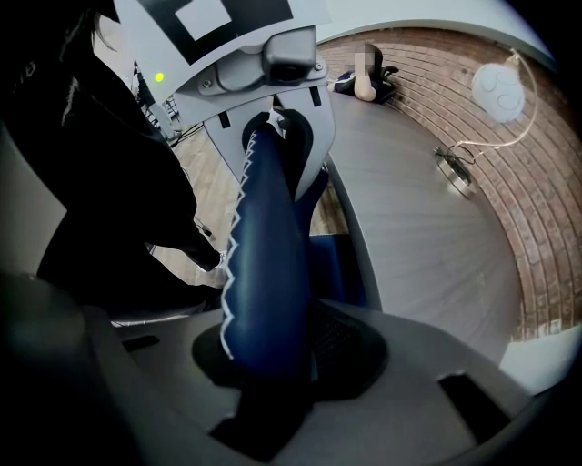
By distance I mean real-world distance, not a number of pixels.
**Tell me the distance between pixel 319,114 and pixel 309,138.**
approx. 21 millimetres

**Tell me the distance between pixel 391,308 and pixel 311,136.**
approx. 163 millimetres

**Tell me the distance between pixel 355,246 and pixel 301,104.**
approx. 142 millimetres

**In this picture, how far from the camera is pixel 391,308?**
approx. 95 millimetres

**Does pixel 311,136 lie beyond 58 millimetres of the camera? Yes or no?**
yes

